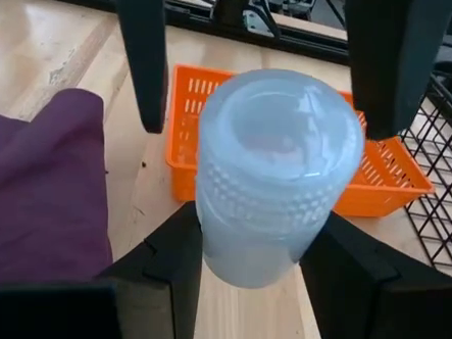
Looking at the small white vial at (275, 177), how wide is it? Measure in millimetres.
About 30 mm
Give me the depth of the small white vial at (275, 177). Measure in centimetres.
About 5.9 cm
